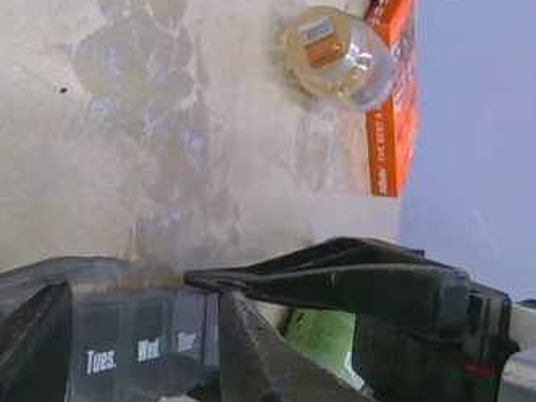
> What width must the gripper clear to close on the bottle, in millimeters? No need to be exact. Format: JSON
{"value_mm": 47}
